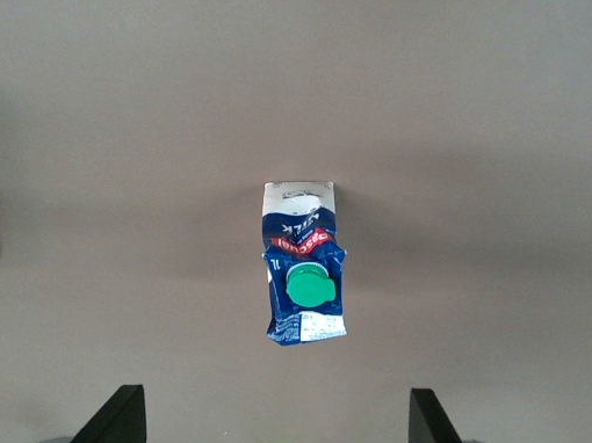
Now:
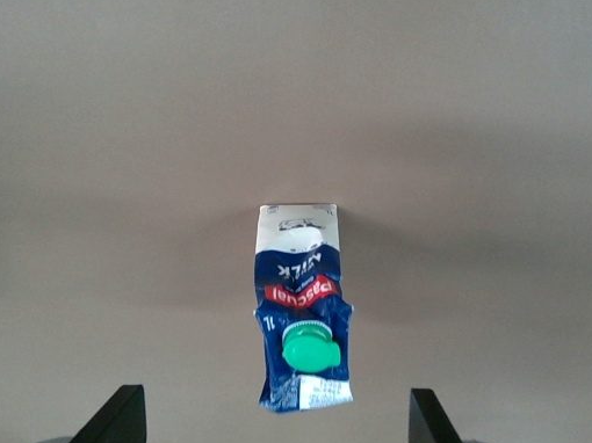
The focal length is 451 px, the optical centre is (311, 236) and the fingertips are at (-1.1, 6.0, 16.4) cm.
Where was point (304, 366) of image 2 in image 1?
[305, 301]
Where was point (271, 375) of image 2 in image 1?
[276, 308]
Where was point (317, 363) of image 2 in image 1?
[315, 298]
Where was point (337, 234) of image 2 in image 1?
[333, 202]
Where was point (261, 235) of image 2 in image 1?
[267, 203]
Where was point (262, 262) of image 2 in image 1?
[269, 221]
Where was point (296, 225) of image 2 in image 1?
[297, 194]
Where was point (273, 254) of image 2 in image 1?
[278, 216]
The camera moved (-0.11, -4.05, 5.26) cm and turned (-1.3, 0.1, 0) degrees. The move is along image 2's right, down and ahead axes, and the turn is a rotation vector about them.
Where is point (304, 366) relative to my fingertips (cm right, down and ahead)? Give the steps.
Match in image 1: (305, 301)
Lens distortion: small
With the camera's turn undone = (305, 301) rotated by (1.3, -0.1, 0) degrees = (304, 291)
Shift in y = 291 - 366 = -75 px
Pixels from centre = 291 - 236 = 55 px
Depth = (focal length × move down - pixels from centre × move ahead) / shift = (451 × (-4.05) - 55 × 5.26) / (-75) = (-1826.55 - 289.3) / (-75) = -2115.85 / (-75) = 28.2 cm
Right of the camera = (x - centre x) × depth / focal length = (304 - 311) × 28.2 / 451 = -0.4 cm
Down from the camera = (y - centre y) × depth / focal length = (366 - 236) × 28.2 / 451 = 8.1 cm
From the fingertips = (right, down, depth) - fingertips = (-0.4, 8.1, 28.2) - (-1.1, 6.0, 16.4) = (0.7, 2.1, 11.8) cm
Would closing now pinch that exact spot? no
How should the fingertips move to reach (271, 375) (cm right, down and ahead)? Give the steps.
Match in image 1: (276, 308)
Lens distortion: small
With the camera's turn undone = (276, 308) rotated by (1.3, -0.1, 0) degrees = (275, 298)
Shift in y = 298 - 375 = -77 px
Pixels from centre = 298 - 236 = 62 px
Depth = (focal length × move down - pixels from centre × move ahead) / shift = (451 × (-4.05) - 62 × 5.26) / (-77) = (-1826.55 - 326.12) / (-77) = -2152.67 / (-77) = 28.0 cm
Right of the camera = (x - centre x) × depth / focal length = (271 - 311) × 28.0 / 451 = -2.5 cm
Down from the camera = (y - centre y) × depth / focal length = (375 - 236) × 28.0 / 451 = 8.6 cm
From the fingertips = (right, down, depth) - fingertips = (-2.5, 8.6, 28.0) - (-1.1, 6.0, 16.4) = (-1.4, 2.6, 11.6) cm
Would closing now pinch that exact spot? no
